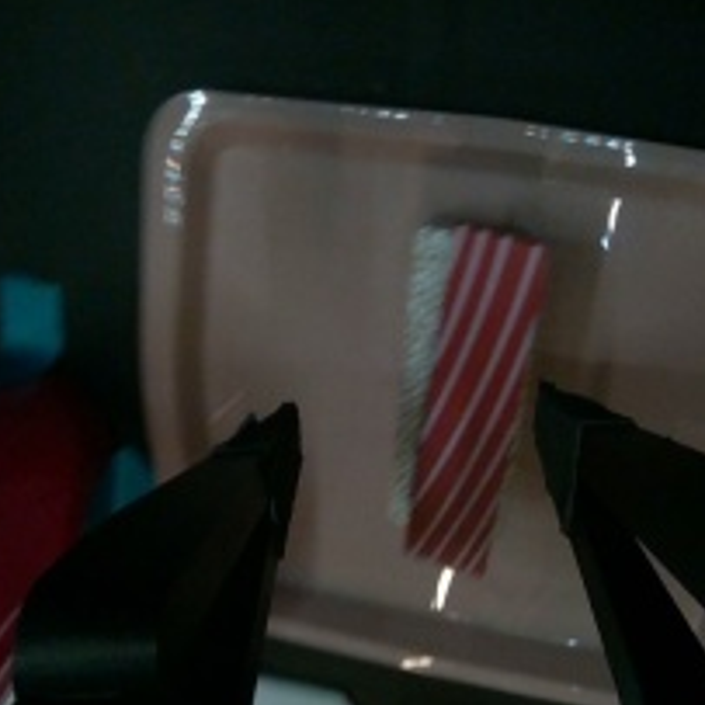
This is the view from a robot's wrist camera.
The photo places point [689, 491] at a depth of 8.5 cm.
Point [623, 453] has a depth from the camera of 10.0 cm.
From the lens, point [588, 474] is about 11.2 cm away.
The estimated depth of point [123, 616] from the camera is 7.3 cm.
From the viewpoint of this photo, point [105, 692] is 7.2 cm away.
